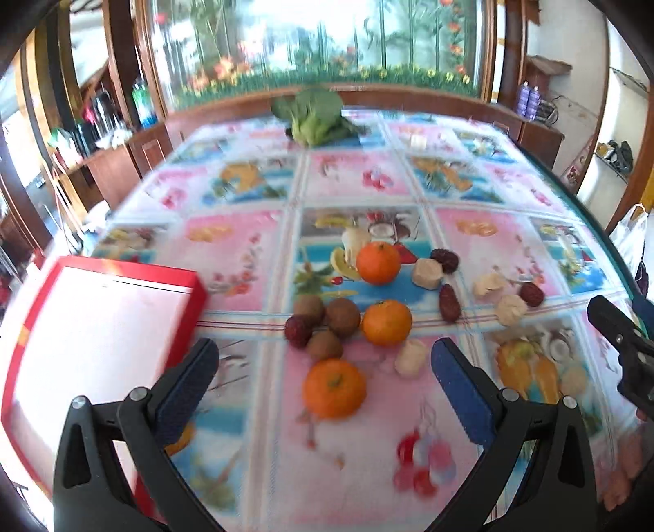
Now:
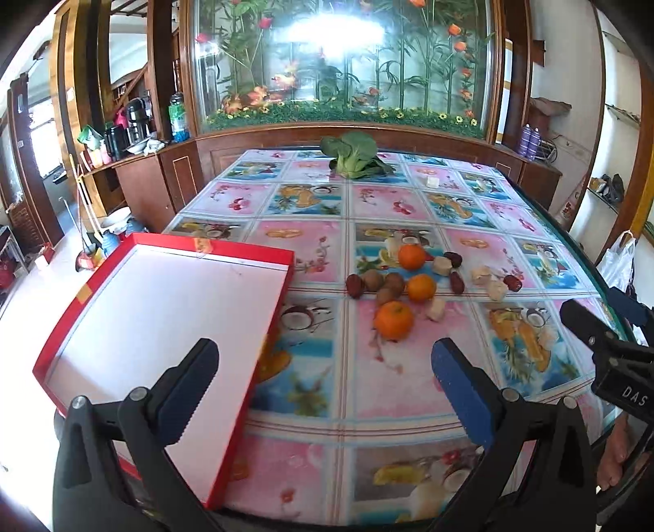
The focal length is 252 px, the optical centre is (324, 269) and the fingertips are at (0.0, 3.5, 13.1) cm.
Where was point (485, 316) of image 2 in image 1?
[489, 357]
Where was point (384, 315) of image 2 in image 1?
[316, 385]
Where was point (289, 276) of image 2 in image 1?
[194, 307]
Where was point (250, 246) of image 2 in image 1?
[152, 267]
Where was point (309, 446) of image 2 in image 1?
out of view
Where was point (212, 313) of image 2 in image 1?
[112, 362]
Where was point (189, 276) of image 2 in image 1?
[99, 308]
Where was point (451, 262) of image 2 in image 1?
[442, 268]
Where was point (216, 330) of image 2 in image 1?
[114, 386]
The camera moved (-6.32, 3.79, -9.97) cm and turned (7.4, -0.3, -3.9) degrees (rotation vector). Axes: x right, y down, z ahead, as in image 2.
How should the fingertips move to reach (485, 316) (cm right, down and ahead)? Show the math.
Same point in image 1: (489, 357)
Lens distortion: too large to triangulate
Depth ≈ 23.4 cm
Right of the camera ≈ 17.9 cm
Down from the camera ≈ 5.2 cm
From the fingertips = (right, down, depth) - fingertips = (17.9, 5.2, 23.4) - (0.0, 3.5, 13.1) = (17.9, 1.7, 10.3) cm
Would the fingertips close on that exact spot? no
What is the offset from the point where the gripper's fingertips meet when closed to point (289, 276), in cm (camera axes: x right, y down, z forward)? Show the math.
Same point in image 1: (194, 307)
Lens distortion: too large to triangulate
Depth ≈ 26.4 cm
Right of the camera = (x - centre x) × depth / focal length = (289 - 324) × 26.4 / 252 = -3.7 cm
Down from the camera = (y - centre y) × depth / focal length = (276 - 269) × 26.4 / 252 = 0.7 cm
From the fingertips = (right, down, depth) - fingertips = (-3.7, 0.7, 26.4) - (0.0, 3.5, 13.1) = (-3.7, -2.8, 13.3) cm
Would the fingertips close on that exact spot? no
